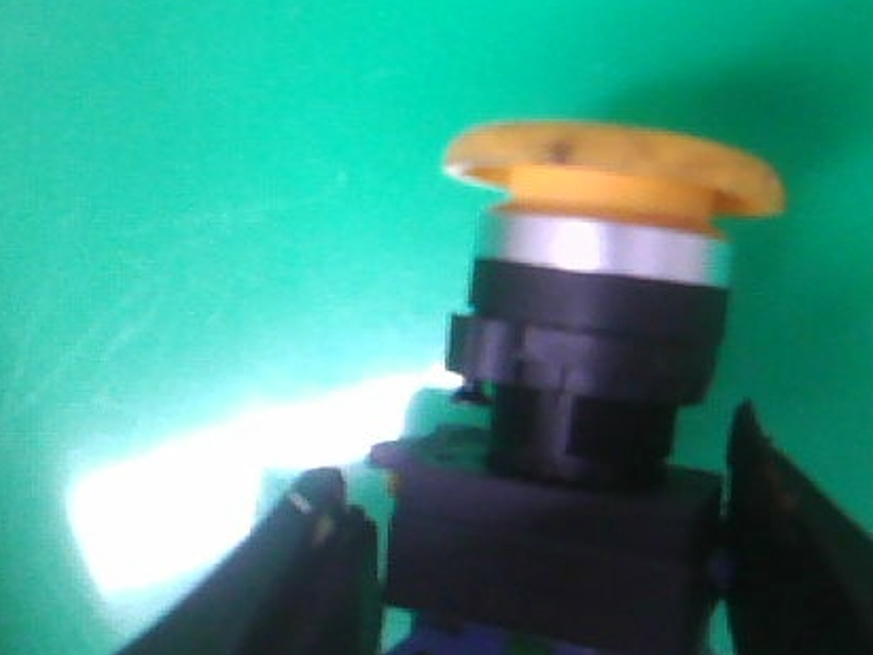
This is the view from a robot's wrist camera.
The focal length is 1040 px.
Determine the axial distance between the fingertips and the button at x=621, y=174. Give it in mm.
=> 6 millimeters.
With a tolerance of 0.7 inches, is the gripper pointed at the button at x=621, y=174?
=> No.
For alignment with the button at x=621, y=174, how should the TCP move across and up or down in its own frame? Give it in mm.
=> Right: 7 millimeters / up: 41 millimeters.
